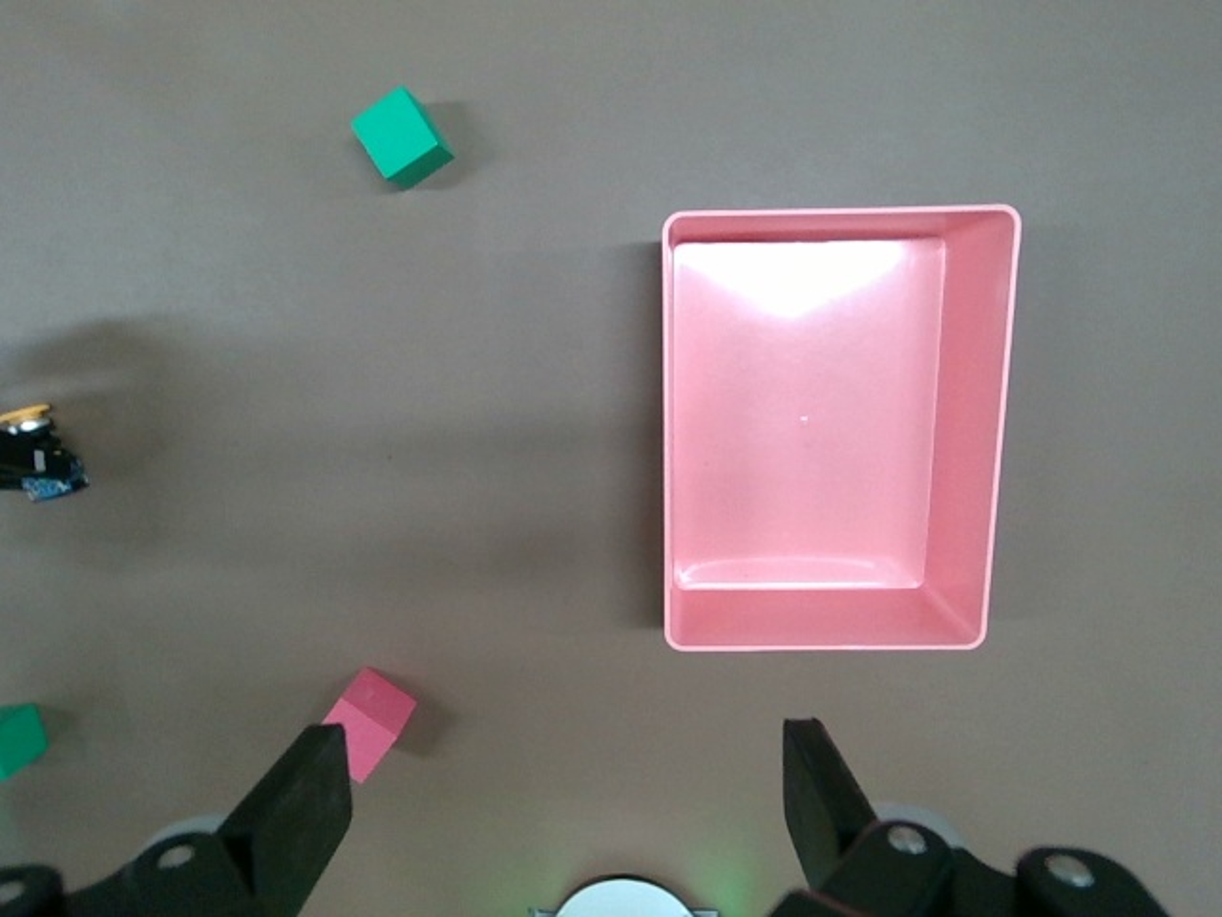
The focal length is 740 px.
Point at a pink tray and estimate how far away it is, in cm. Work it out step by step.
Location: (969, 423)
Opposite edges: (840, 211), (843, 649)
Size in pixels = √((843 − 840)² + (649 − 211)²) = 438 px
Real size ≈ 32.5 cm
Distance from the camera = focal length × real size / size in pixels = 740 × 32.5 / 438 = 54.9 cm
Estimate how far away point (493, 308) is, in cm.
61.6
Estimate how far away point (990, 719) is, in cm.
67.1
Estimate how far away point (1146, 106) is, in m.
0.559
